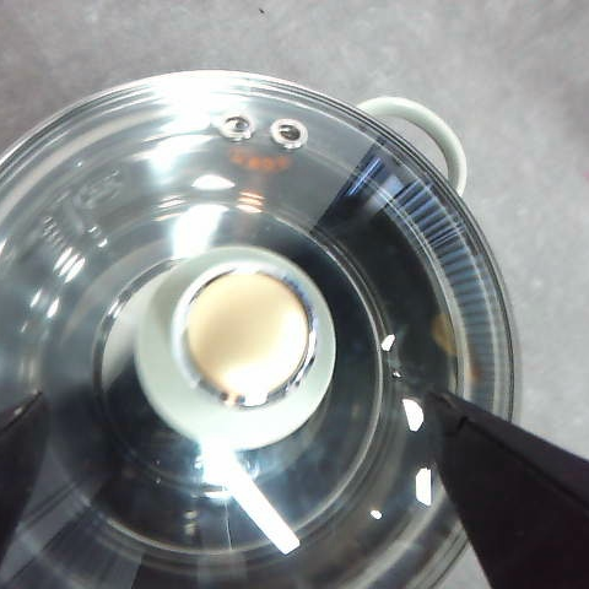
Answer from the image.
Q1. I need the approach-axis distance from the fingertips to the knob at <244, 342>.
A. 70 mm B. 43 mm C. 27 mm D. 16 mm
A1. B

